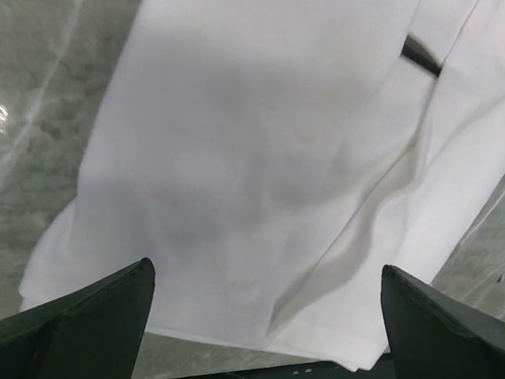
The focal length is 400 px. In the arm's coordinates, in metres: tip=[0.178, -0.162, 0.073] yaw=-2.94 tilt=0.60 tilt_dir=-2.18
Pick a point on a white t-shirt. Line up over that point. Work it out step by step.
White t-shirt: at (275, 157)
Spot straight below the gripper: (213, 206)
Offset right in the image ≈ 0.034 m
Offset up in the image ≈ 0.022 m
Image right, in the arm's axes = (cos(yaw), sin(yaw)) = (cos(-2.94), sin(-2.94)) = (-0.980, -0.200)
Image up, in the arm's axes = (-sin(yaw), cos(yaw)) = (0.200, -0.980)
Move = offset right · image right + offset up · image up = 0.034 · (-0.980, -0.200) + 0.022 · (0.200, -0.980) = (-0.029, -0.028) m
Goal = tip + move = (0.178, -0.162) + (-0.029, -0.028) = (0.149, -0.190) m
Length of the move = √((-0.029)² + (-0.028)²) = 0.040 m
Lined up to begin with (within 0.02 m)? 0.040 ≥ 0.02, so no
